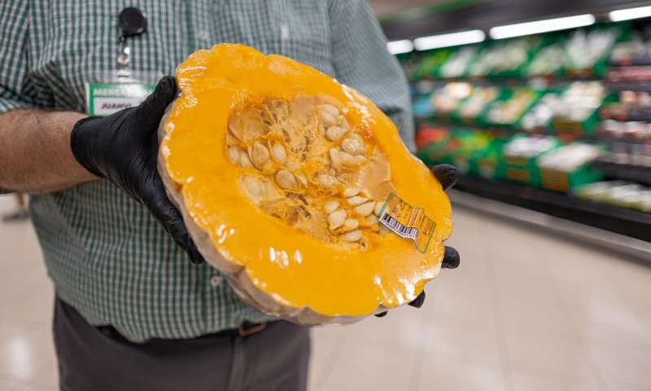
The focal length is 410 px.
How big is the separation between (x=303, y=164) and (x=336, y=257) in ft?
0.55

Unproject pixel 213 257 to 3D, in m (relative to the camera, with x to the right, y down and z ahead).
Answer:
(-0.14, 0.08, 0.51)

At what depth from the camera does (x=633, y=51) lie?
3.32m

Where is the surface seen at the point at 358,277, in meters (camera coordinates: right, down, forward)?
(0.05, 0.12, 0.58)

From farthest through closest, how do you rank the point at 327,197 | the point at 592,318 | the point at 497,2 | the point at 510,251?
the point at 497,2 > the point at 510,251 > the point at 592,318 > the point at 327,197

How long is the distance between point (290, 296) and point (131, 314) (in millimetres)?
484

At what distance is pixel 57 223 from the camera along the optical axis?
892mm

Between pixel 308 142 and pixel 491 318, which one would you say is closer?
pixel 308 142

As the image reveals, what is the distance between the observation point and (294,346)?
41.7 inches

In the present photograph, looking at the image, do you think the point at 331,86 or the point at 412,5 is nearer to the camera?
the point at 331,86

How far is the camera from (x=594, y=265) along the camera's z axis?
231 centimetres

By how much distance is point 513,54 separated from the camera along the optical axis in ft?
14.6

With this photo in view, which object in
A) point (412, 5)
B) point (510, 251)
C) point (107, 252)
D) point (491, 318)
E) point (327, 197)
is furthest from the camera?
point (412, 5)

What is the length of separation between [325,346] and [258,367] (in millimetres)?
1421

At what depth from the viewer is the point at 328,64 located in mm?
1020

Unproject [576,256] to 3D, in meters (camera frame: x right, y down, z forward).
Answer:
(1.72, 0.42, 2.79)

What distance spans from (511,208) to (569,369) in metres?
2.67

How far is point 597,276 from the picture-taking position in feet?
7.10

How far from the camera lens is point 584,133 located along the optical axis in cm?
371

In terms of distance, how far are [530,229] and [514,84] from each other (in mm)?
1731

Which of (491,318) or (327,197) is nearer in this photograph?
(327,197)

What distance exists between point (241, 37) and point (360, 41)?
350 mm

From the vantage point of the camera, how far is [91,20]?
0.78 meters
